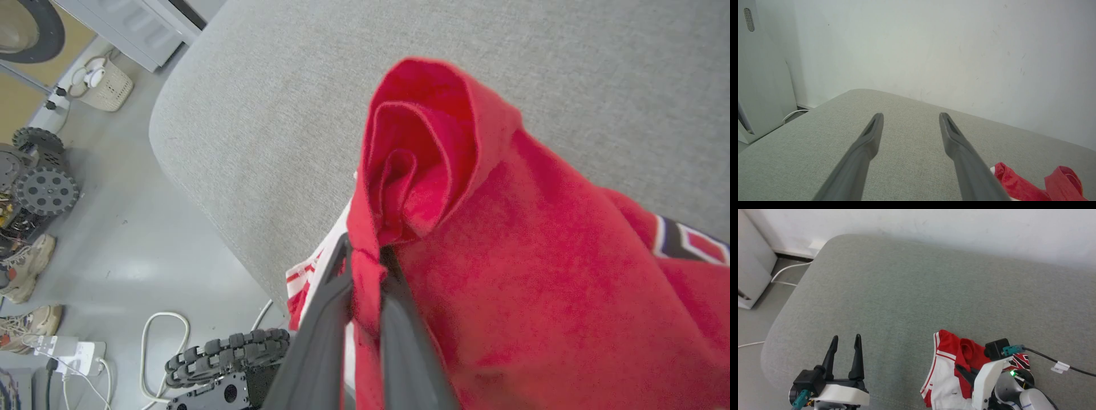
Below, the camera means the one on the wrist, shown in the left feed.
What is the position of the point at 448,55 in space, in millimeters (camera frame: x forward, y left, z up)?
(177, -52, 109)

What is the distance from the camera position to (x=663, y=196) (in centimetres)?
10.8

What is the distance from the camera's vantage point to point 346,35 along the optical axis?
0.237 metres

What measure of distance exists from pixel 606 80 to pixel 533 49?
0.139 feet

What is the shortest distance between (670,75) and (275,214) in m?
0.240

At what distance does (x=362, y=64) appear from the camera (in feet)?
0.705

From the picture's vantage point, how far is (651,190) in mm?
110

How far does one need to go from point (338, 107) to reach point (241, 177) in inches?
4.21

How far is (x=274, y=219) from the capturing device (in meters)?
0.224

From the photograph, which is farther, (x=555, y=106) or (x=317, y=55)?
(x=317, y=55)

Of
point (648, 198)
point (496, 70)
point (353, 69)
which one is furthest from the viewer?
point (353, 69)

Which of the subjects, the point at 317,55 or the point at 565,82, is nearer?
the point at 565,82

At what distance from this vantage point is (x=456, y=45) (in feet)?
0.581

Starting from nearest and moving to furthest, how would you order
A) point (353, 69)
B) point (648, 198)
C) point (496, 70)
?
point (648, 198)
point (496, 70)
point (353, 69)

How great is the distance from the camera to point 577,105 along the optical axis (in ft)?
0.432

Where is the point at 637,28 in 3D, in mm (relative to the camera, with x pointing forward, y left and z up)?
(129, -132, 98)

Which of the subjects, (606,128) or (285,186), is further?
(285,186)

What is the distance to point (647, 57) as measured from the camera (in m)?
0.122

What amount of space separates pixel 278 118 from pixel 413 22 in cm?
13.3

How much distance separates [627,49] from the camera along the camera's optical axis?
0.128m

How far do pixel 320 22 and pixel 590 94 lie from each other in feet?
0.804

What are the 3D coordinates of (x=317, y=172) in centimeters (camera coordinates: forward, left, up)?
(21.1, 3.7, 4.1)
